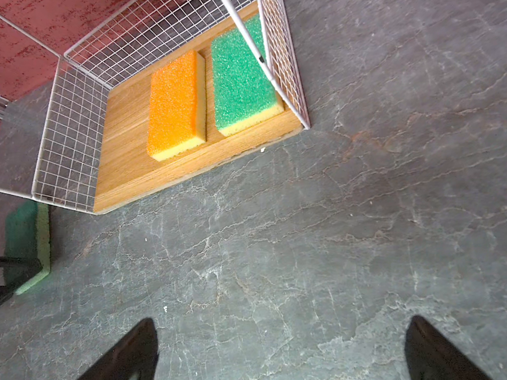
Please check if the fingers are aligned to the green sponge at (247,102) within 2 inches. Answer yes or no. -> Yes
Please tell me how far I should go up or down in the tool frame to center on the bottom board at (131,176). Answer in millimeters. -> Down: 63 millimeters
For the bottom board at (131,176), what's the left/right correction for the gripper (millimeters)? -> Left: 177 millimeters
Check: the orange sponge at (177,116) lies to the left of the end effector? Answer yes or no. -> Yes
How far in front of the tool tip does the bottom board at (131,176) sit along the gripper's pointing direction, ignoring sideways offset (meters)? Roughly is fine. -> Approximately 0.25 meters
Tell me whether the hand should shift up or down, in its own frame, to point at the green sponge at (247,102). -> Up
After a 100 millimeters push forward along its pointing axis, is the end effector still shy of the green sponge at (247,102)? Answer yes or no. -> Yes
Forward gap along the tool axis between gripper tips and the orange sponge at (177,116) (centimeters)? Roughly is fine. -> Approximately 24 centimeters
